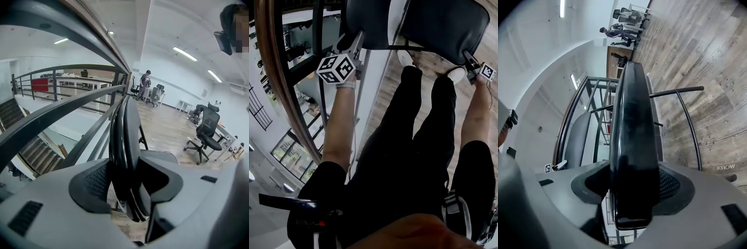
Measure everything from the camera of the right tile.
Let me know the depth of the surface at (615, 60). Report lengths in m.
3.484 meters.
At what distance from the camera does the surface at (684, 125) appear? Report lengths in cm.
38.6 centimeters.
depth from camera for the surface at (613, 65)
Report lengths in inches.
147.1 inches.
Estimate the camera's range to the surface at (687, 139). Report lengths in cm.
35.4 centimeters.
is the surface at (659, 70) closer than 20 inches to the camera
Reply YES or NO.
NO.
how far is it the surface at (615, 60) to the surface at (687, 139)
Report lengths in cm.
497.7 centimeters.
